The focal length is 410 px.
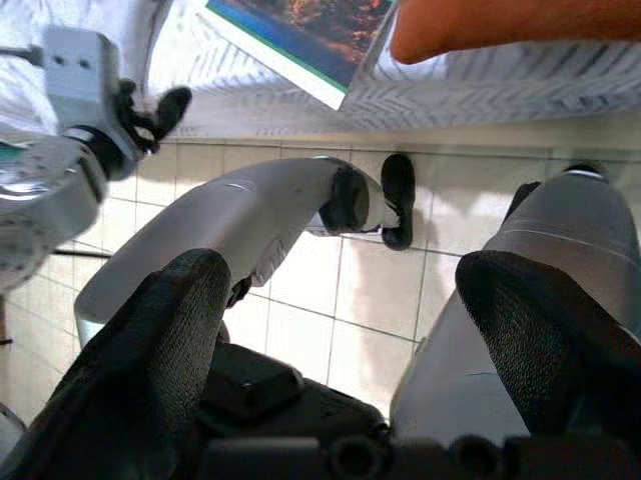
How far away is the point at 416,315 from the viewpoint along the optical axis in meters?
0.783

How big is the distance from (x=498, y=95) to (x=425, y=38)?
0.160 meters

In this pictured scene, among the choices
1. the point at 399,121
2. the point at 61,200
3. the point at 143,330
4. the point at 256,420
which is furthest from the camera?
the point at 399,121

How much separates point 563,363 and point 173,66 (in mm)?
508

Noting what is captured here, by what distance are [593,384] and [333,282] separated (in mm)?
816

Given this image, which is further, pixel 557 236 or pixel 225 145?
pixel 225 145

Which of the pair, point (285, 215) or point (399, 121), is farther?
point (399, 121)

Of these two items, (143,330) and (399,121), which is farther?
(399,121)

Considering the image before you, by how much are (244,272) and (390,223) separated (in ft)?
1.446

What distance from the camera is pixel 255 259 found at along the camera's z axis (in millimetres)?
312

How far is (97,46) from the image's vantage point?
11.50 inches

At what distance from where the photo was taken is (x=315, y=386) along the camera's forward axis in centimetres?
21.4

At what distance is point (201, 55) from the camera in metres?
0.446

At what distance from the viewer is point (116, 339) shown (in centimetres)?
6.5

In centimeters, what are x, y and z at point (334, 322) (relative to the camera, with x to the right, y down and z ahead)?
(2.8, 18.8, 88.6)

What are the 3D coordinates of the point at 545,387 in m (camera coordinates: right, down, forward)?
(0.040, 0.027, 0.072)

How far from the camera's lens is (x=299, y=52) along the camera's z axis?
377 millimetres

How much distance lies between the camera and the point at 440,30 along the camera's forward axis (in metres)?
0.229

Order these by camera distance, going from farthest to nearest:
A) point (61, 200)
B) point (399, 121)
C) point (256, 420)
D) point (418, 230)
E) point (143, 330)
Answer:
point (418, 230) > point (399, 121) > point (61, 200) > point (256, 420) > point (143, 330)

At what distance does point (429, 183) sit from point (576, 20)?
544mm

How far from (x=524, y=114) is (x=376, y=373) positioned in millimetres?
605

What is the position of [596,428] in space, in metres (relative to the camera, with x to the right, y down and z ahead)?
(0.042, 0.029, 0.061)

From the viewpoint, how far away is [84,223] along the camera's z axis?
30.6 cm
